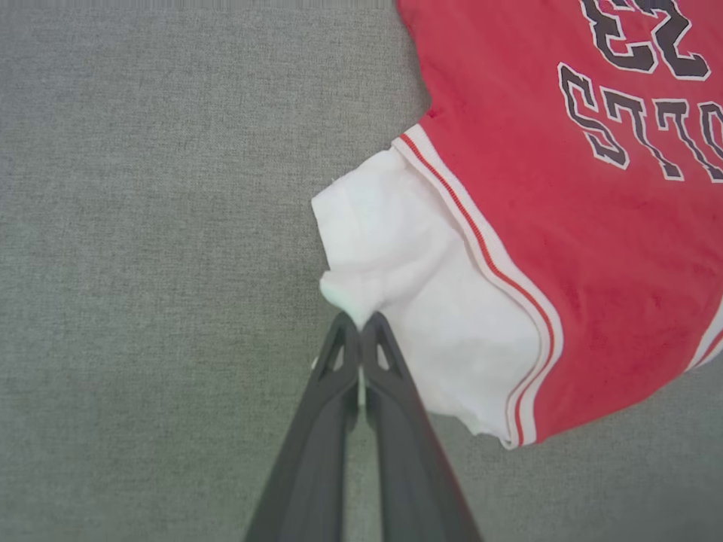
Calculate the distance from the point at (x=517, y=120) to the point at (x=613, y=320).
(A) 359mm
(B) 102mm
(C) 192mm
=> (B) 102mm
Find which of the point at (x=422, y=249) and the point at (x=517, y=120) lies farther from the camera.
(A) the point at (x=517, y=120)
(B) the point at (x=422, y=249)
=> (A) the point at (x=517, y=120)
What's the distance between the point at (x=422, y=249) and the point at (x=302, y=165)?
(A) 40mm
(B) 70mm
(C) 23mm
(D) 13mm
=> (B) 70mm
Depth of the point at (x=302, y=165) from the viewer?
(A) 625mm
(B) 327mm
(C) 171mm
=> (C) 171mm
